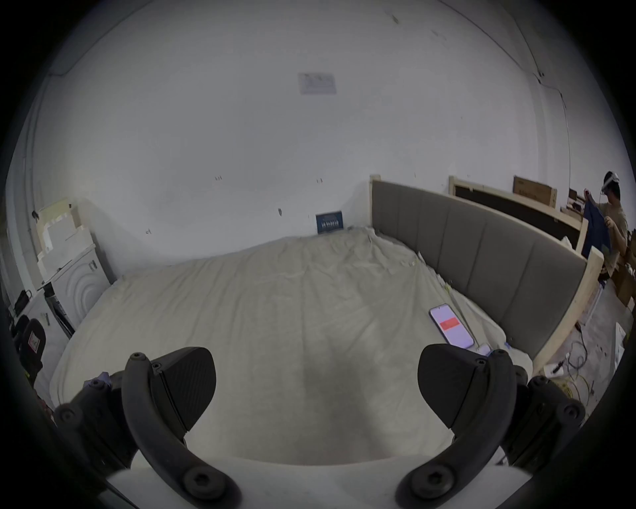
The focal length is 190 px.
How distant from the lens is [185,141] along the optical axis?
80.9 cm

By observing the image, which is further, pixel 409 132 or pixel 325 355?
pixel 409 132

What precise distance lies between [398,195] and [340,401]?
0.85 m

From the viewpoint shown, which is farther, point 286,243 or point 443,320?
point 286,243

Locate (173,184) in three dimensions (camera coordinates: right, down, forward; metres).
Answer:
(-0.911, -0.445, 0.895)

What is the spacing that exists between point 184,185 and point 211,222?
0.993 ft

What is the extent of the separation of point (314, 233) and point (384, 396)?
104.8cm

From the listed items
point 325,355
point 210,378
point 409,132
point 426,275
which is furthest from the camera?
point 409,132

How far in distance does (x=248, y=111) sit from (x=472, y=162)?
1.91 m

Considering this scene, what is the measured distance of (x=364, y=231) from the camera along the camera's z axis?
42.98 inches

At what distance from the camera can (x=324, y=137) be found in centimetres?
99.5

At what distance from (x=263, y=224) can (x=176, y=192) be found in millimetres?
627

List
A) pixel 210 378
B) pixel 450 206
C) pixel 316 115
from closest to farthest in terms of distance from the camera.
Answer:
pixel 210 378, pixel 450 206, pixel 316 115

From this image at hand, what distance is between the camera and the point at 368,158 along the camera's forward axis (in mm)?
1099

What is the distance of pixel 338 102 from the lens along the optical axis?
0.90 metres

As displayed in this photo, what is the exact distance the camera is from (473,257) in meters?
0.44

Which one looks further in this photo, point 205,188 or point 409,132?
point 409,132

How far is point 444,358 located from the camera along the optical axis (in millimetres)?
66

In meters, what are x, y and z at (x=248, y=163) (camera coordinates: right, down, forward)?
(-0.409, -0.537, 0.972)

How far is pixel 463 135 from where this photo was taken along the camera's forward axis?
3.655 ft

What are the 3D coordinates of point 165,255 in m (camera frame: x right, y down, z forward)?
(-1.096, 0.003, 1.060)

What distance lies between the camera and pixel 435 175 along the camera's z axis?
124.3 cm

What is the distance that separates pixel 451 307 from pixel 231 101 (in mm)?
1436
